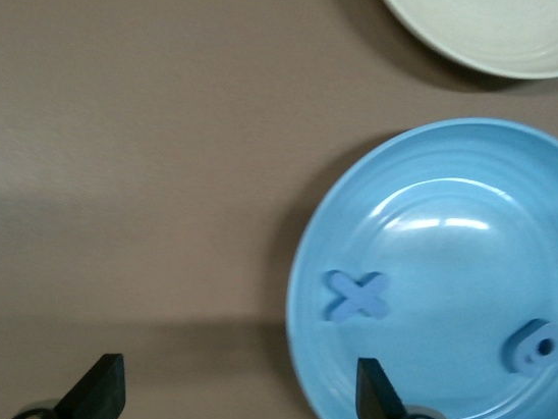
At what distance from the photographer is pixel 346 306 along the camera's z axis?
0.728 feet

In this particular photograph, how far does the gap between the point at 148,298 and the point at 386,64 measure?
0.19m

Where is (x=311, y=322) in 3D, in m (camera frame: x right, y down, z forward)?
(0.017, 0.062, 0.215)

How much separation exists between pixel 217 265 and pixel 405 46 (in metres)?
0.17

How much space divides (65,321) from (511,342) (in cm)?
25.9

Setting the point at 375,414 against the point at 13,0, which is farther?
the point at 13,0

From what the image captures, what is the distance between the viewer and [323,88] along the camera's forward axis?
0.23 metres

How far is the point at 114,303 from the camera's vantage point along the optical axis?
0.21m

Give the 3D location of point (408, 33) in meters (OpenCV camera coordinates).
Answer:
(0.074, -0.101, 0.232)

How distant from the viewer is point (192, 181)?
0.713 feet

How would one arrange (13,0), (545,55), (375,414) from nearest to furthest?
(375,414) < (13,0) < (545,55)

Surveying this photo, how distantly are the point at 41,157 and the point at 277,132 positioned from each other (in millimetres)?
128

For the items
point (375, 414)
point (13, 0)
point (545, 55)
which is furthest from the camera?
point (545, 55)

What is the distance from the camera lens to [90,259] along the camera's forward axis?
211 mm

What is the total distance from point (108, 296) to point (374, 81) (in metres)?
0.19

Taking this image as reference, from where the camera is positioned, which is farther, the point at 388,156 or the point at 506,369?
the point at 506,369

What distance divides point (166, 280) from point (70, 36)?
0.459 feet

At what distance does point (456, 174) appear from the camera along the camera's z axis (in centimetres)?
22.9

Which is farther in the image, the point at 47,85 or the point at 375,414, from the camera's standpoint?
the point at 47,85

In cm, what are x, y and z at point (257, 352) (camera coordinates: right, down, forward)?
(-1.3, 8.2, 22.4)

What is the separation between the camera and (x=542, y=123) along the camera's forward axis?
243 millimetres

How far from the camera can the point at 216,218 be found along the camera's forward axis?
0.719 ft

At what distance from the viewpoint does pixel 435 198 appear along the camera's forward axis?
0.23 metres
